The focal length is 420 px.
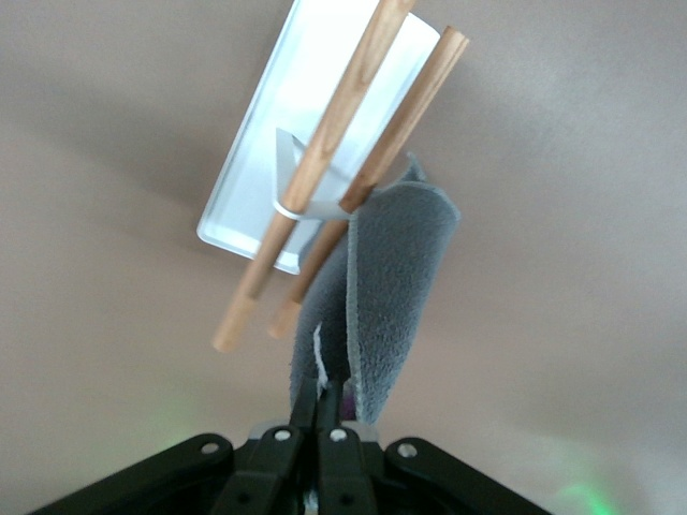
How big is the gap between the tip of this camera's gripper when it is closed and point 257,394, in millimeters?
356

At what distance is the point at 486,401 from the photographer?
0.56m

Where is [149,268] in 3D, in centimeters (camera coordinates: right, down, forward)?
(-18.2, 0.6, 38.2)

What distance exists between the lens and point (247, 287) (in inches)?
10.56

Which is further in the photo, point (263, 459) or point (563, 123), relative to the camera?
point (563, 123)

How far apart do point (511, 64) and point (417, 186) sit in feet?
0.57

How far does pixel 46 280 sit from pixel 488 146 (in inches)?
16.22

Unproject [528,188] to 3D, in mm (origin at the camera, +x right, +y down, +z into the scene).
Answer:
(169, -69, 386)

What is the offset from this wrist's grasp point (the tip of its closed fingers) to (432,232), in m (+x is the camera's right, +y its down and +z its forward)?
(0.053, -0.077, 0.042)

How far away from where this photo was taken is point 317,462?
10.2 cm

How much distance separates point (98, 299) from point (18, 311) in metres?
0.07

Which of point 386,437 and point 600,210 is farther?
point 386,437

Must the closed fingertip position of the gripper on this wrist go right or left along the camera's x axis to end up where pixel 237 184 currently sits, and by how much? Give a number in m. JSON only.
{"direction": "left", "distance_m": 0.080}

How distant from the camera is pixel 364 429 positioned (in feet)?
0.43

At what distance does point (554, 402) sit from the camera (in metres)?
0.58

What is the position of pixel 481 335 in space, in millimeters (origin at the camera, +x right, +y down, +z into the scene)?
(157, 86, 485)

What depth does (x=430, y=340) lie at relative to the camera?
479mm

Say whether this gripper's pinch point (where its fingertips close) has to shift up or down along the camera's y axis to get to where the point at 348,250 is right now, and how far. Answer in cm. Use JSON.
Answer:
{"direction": "up", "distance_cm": 6.8}

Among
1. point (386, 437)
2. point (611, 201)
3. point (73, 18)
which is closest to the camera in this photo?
point (73, 18)

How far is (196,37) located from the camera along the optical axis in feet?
0.94

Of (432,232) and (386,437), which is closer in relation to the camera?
(432,232)

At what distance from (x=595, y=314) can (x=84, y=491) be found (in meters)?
0.53

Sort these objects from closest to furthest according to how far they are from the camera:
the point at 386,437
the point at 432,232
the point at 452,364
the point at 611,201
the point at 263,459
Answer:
the point at 263,459, the point at 432,232, the point at 611,201, the point at 452,364, the point at 386,437

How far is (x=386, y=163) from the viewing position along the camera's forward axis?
0.25 m

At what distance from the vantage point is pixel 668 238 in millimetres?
441

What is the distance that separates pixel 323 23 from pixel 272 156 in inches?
4.07

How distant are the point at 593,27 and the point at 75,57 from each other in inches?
14.85
